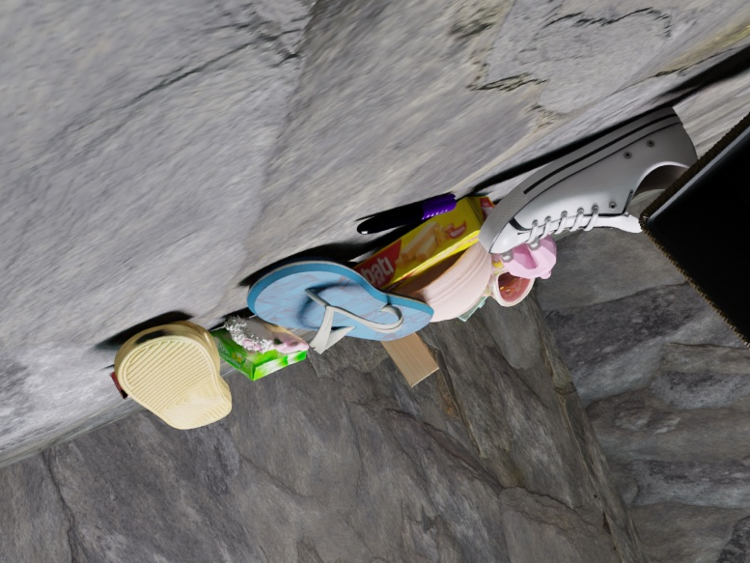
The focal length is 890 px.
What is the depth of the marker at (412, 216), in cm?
82.3
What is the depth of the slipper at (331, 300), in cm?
94.9
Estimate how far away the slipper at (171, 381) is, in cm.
97.5
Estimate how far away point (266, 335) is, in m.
1.117
